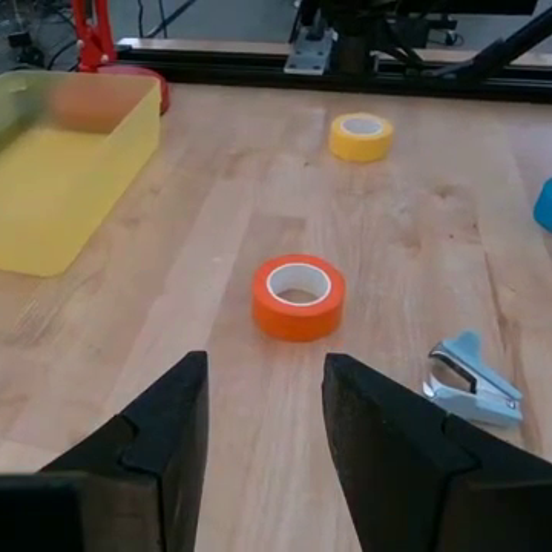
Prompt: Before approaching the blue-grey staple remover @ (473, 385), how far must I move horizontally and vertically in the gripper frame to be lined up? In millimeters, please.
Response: Move 134 mm to the right and 94 mm down.

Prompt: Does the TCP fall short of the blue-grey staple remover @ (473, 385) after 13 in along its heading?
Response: no

